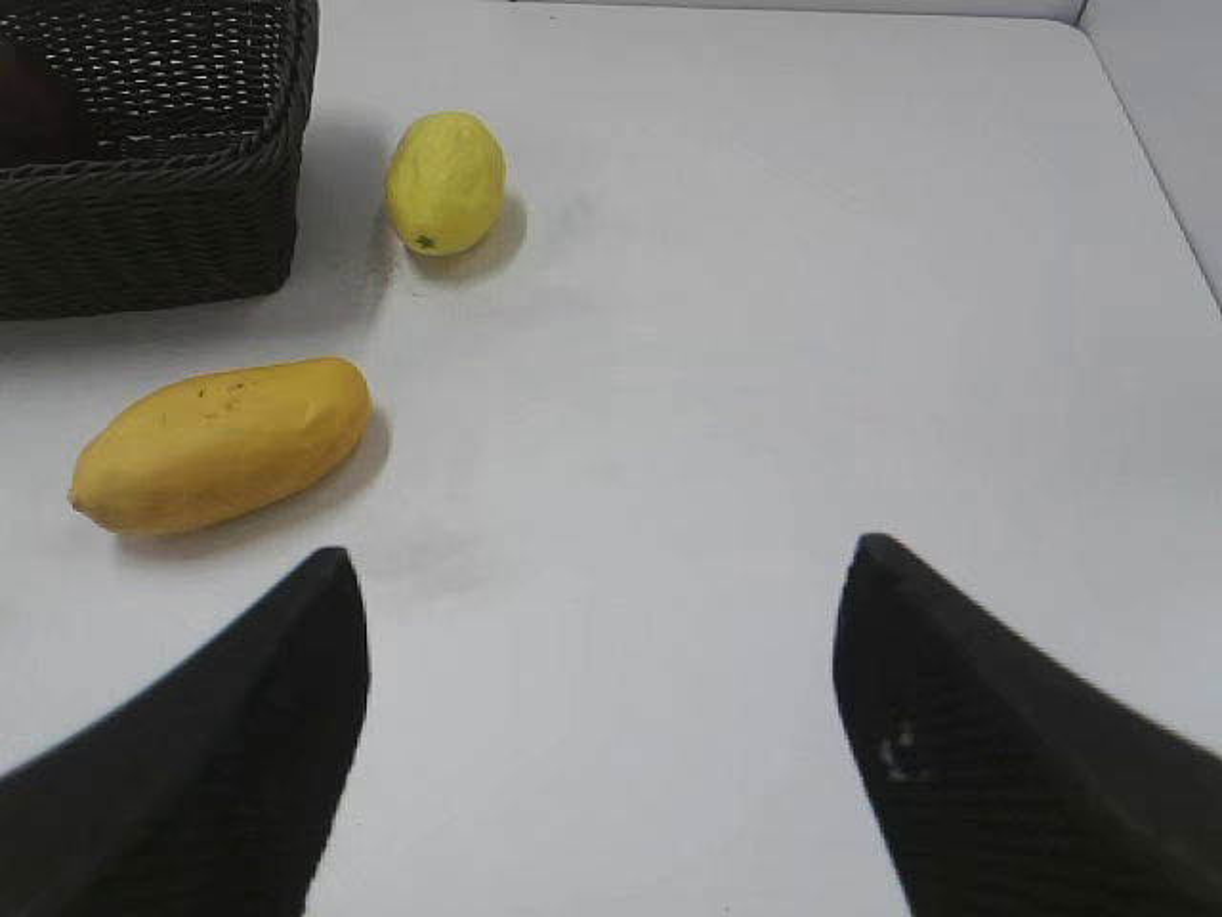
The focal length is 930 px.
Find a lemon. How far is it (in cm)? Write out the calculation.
Location: (443, 182)
Endpoints: (446, 111), (446, 256)
Size in pixels = 256 - 111 = 145 px
True size ≈ 7.4 cm
Distance from the camera = focal length · true size / size in pixels = 930 · 7.4 / 145 = 47.5 cm
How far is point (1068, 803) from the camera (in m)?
0.07
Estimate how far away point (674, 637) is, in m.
0.37
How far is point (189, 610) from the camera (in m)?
0.38
